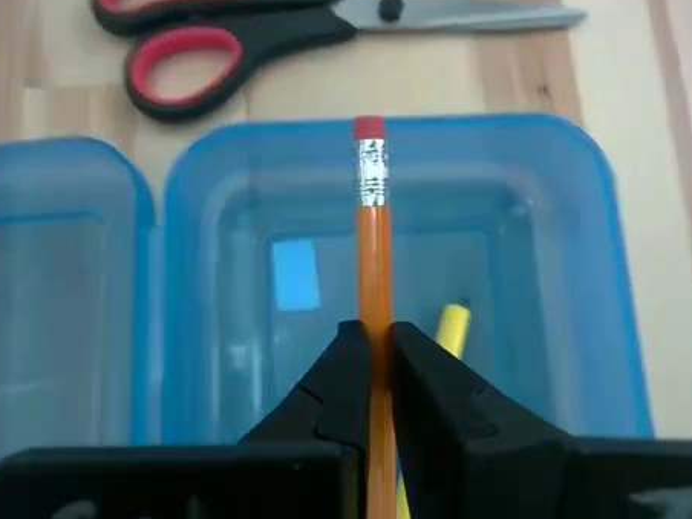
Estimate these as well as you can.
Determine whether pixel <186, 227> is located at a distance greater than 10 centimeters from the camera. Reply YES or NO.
YES
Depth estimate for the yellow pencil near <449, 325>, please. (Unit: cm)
17 centimeters
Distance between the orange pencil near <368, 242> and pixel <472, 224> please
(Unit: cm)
9 centimeters
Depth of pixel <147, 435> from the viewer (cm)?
16 centimeters
